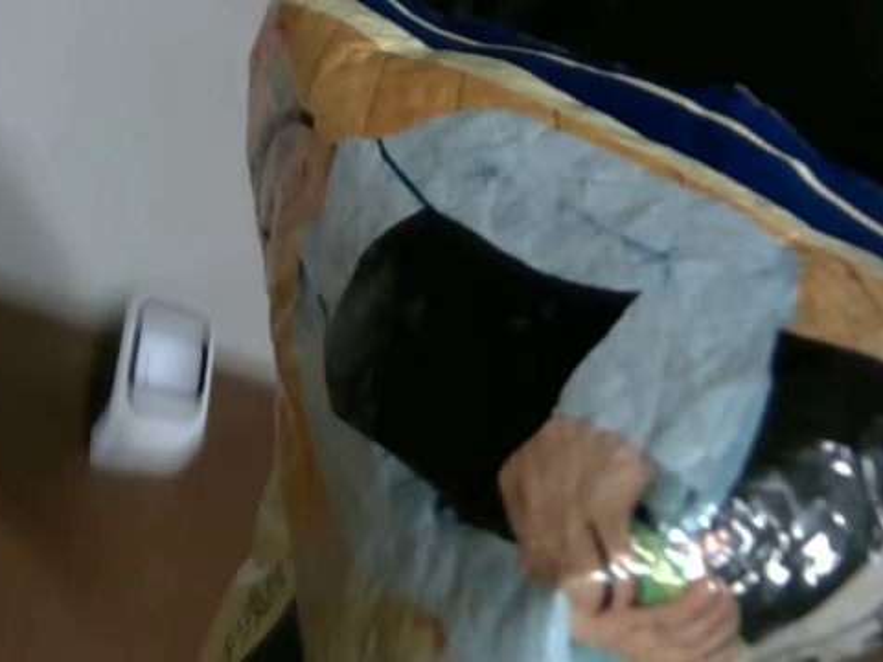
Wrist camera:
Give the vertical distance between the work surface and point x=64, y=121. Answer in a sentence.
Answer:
Measured up from the work surface, point x=64, y=121 is at 18.8 cm.
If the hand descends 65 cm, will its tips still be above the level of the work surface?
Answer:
No
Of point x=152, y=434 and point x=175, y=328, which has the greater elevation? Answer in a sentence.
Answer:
The one that's higher is point x=175, y=328.
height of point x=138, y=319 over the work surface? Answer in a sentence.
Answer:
Relative to the work surface, the height of point x=138, y=319 is 8.2 cm.
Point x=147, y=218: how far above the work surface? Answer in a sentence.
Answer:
Point x=147, y=218 is 13.7 cm above the work surface.
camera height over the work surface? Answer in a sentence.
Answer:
The lens's height over the work surface is 49.4 cm.
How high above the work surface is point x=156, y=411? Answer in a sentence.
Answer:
Point x=156, y=411 is 6.2 cm above the work surface.
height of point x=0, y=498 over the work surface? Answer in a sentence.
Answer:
Point x=0, y=498 is 0.0 cm above the work surface.
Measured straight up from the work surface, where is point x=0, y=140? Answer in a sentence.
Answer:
Relative to the work surface, the height of point x=0, y=140 is 14.8 cm.
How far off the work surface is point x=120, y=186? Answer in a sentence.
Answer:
Measured up from the work surface, point x=120, y=186 is at 15.6 cm.
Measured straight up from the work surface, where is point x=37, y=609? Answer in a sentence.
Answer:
Measured up from the work surface, point x=37, y=609 is at 0.0 cm.
